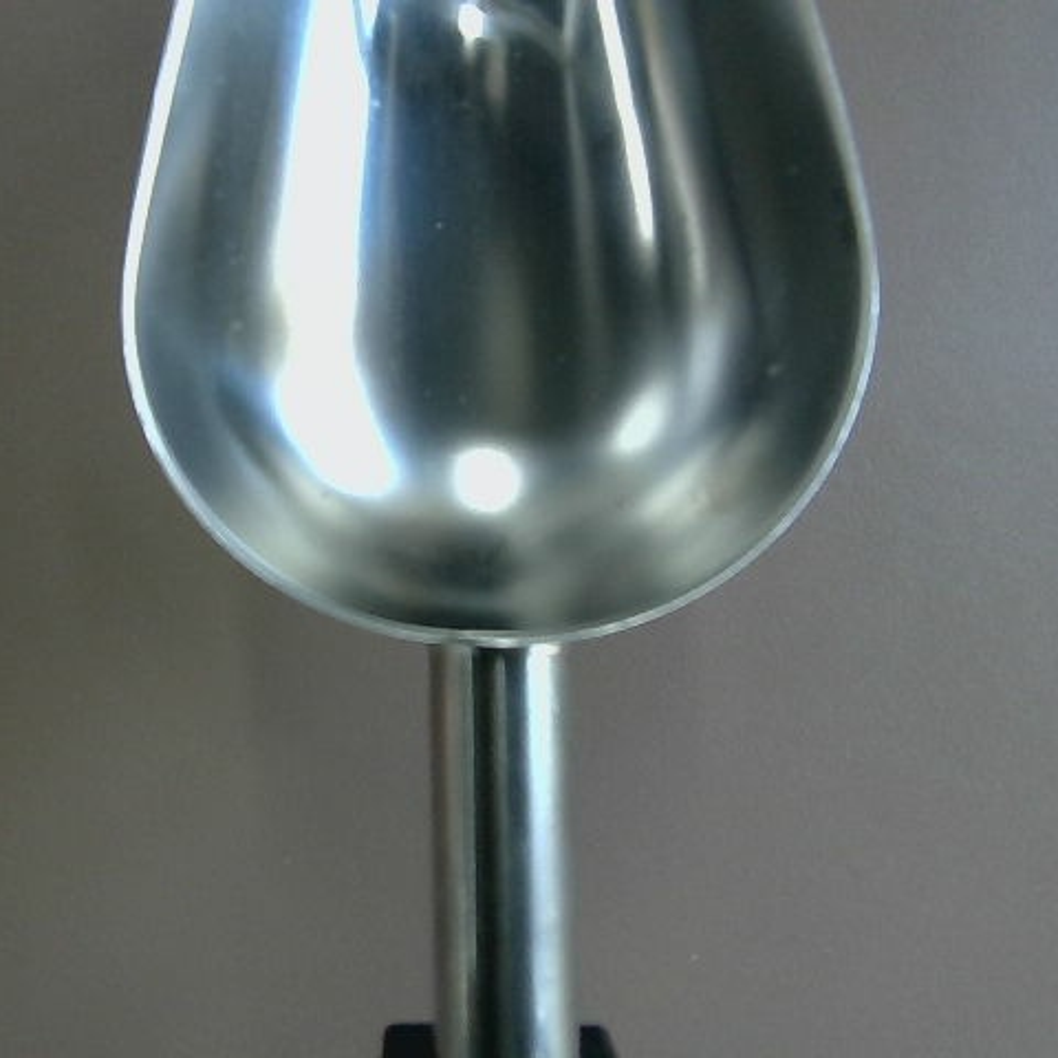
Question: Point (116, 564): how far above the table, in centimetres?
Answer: Its height is 0.0 cm.

